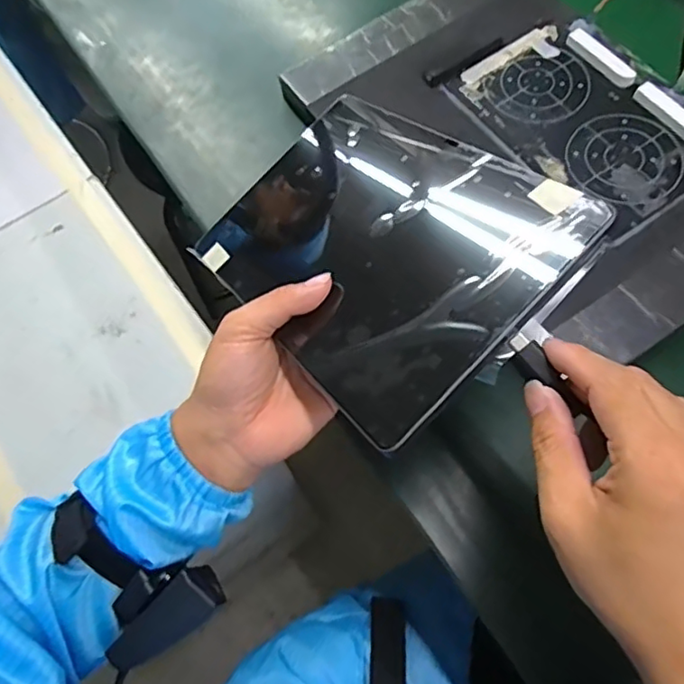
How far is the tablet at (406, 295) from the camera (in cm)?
36.7
